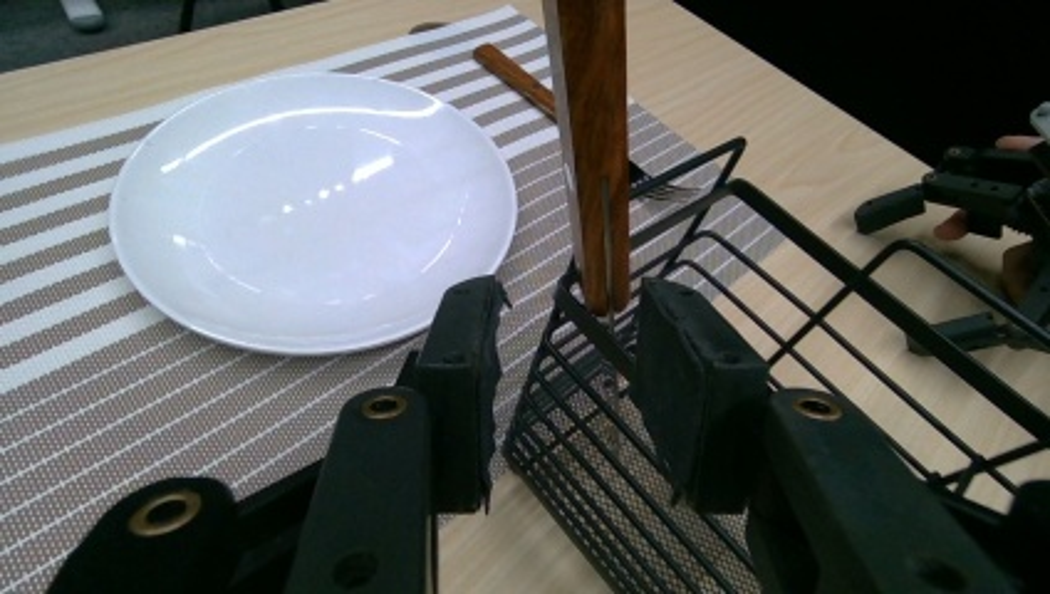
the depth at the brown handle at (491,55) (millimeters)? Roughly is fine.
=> 395
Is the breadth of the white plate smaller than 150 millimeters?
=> No
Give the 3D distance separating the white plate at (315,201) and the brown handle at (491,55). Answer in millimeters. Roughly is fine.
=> 185
